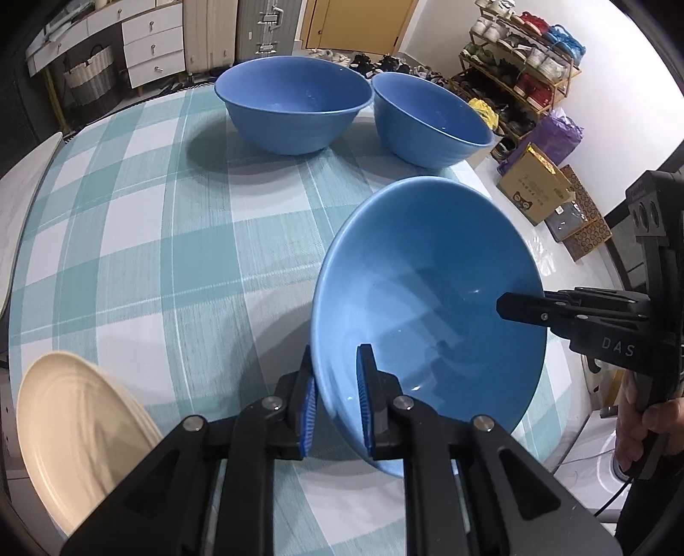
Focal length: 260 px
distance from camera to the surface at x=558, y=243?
Roughly 1.119 metres
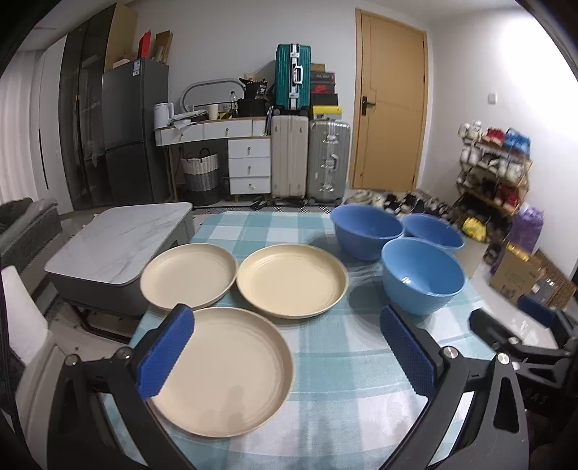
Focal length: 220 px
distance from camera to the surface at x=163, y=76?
Roughly 1.448 metres
